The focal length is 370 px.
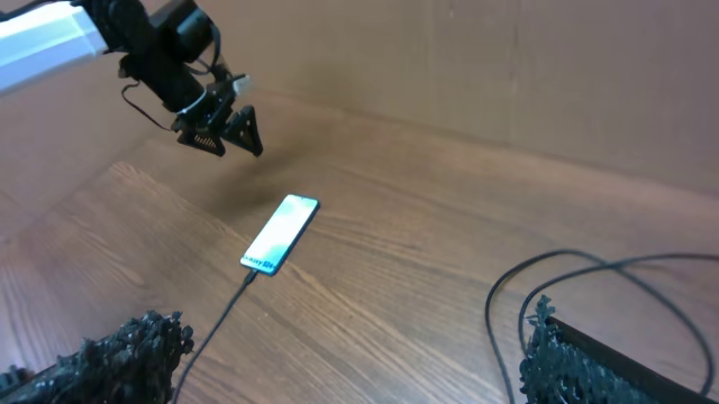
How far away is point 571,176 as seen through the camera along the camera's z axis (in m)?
0.566

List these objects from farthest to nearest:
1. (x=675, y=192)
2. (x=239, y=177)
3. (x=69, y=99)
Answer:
1. (x=69, y=99)
2. (x=239, y=177)
3. (x=675, y=192)

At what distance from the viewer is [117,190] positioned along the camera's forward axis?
857 mm

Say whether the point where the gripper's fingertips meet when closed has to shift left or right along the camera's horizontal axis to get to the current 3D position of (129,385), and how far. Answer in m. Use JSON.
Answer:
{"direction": "left", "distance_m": 0.049}

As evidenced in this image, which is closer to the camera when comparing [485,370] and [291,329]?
[485,370]

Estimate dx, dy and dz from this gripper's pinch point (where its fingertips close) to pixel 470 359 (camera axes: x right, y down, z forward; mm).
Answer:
(133, 152, 329)

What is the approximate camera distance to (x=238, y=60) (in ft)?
3.301

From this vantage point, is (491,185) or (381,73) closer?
(491,185)

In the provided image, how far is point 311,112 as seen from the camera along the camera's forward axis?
0.876m

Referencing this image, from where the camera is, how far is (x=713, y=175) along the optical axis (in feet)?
1.547

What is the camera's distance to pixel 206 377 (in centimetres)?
48.7

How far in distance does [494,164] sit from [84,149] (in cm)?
95.0

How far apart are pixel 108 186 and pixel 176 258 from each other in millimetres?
384

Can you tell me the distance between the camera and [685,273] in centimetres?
43.2

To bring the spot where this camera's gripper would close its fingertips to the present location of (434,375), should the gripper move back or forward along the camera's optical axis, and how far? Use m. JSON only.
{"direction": "forward", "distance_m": 0.327}

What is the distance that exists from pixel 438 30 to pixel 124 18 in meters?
0.432

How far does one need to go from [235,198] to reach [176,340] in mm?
663

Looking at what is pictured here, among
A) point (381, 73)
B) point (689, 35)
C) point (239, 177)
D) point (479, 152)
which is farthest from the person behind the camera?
point (239, 177)

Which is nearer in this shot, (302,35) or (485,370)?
(485,370)

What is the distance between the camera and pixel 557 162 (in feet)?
1.939

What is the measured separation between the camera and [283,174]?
74.1 centimetres

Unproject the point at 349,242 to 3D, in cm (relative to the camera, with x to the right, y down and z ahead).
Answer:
(-1.0, 6.8, 58.3)

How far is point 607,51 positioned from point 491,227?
0.881 ft

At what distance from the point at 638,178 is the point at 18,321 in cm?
105.3

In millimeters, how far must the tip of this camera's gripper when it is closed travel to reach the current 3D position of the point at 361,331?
408

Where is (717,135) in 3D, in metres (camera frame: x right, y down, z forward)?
(0.439, -0.079, 0.440)

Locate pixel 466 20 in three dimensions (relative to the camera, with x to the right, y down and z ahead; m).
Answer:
(0.164, -0.265, 0.536)
